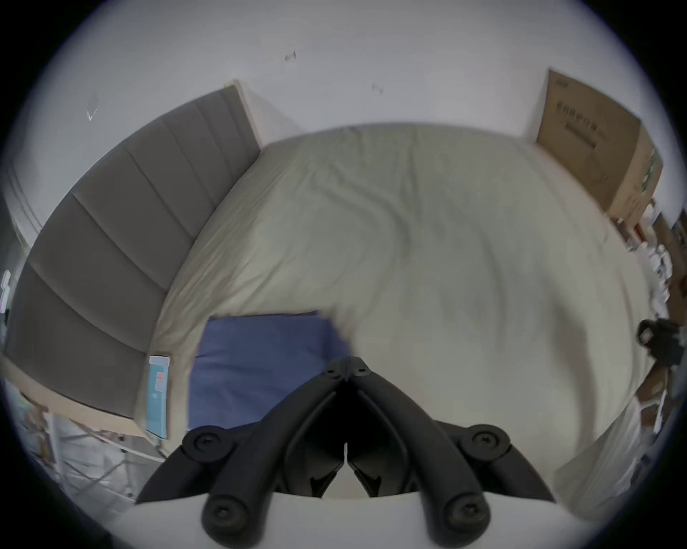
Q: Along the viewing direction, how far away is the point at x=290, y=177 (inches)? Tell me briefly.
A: Approximately 21.2 inches.
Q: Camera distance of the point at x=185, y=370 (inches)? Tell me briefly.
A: Roughly 9.9 inches from the viewpoint.
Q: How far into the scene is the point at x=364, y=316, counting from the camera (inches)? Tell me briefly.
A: The point at x=364, y=316 sits about 10.9 inches away.
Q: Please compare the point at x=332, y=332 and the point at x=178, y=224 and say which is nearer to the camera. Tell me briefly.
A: I'd say the point at x=332, y=332.
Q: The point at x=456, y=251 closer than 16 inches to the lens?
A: Yes.
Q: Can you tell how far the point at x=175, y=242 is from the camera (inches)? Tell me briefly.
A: 15.6 inches, roughly.
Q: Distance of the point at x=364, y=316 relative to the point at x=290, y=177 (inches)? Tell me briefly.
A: Best guess: 18.6 inches.
